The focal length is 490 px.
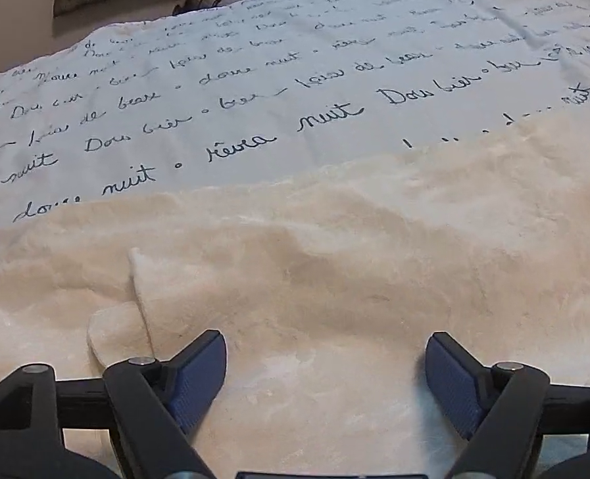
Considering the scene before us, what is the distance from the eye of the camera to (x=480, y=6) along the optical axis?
0.496 m

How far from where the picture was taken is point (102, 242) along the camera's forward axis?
0.198 metres

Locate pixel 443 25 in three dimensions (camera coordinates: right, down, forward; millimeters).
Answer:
(149, -218, 445)

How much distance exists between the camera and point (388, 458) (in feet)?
0.419

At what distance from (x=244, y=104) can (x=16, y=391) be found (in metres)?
0.287

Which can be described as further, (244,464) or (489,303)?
(489,303)

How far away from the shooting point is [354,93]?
333mm

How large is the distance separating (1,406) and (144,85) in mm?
375

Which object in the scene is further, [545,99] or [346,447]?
[545,99]

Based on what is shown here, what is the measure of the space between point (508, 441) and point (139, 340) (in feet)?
0.412

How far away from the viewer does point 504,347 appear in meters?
0.152

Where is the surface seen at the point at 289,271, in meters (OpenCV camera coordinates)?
(-0.002, 0.011, 0.172)

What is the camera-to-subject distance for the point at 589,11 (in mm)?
480

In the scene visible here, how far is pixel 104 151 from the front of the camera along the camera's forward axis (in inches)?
12.34

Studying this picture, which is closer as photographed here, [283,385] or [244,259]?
[283,385]

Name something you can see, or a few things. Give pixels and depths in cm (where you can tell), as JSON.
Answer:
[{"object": "quilt", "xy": [273, 63], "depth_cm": 40.2}, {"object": "fluffy cream pants", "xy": [371, 261]}]

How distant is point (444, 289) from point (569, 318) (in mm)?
50

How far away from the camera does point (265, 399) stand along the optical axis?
0.472ft
